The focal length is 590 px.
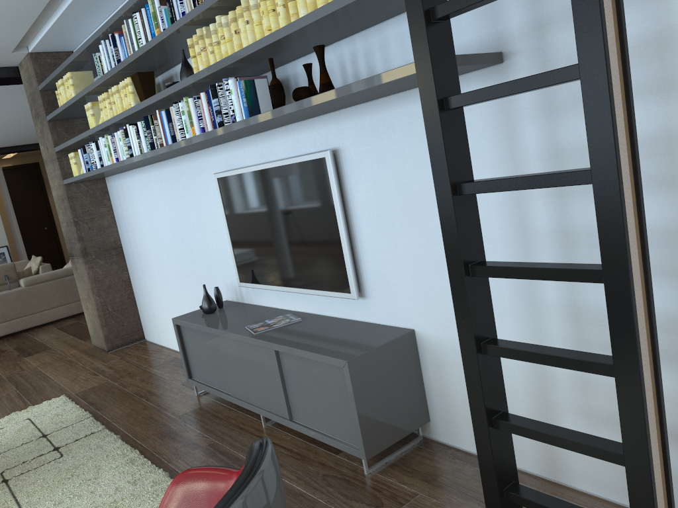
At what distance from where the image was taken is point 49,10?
15.2 feet

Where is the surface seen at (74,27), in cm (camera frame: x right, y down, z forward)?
(-225, -193, 500)

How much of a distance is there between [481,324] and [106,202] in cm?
497

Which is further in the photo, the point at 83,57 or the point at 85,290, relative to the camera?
the point at 85,290

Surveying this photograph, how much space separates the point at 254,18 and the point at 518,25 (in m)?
1.27

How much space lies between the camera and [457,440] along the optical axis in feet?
9.52

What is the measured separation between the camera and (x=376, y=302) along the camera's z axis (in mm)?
3124

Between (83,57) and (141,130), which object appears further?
(83,57)

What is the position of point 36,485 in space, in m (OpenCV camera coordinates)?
(-1.71, 1.32, 3.33)

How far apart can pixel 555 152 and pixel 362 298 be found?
4.60 ft

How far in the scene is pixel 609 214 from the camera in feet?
4.85

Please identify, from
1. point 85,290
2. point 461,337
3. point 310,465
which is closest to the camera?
point 461,337

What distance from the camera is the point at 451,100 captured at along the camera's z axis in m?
1.80

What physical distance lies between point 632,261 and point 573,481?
132cm

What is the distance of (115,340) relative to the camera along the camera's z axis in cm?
604

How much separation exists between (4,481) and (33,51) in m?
3.95

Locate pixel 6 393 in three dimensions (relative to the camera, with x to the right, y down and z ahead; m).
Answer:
(-2.98, 1.25, 5.27)

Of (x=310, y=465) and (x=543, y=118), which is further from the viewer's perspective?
(x=310, y=465)

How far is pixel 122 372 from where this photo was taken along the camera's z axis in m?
5.23

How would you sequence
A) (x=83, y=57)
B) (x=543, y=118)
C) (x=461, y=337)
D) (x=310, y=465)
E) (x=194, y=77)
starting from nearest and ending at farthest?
(x=461, y=337), (x=543, y=118), (x=310, y=465), (x=194, y=77), (x=83, y=57)

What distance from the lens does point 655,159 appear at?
6.14 feet

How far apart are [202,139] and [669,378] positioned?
2546 millimetres

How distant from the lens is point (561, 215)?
7.12ft
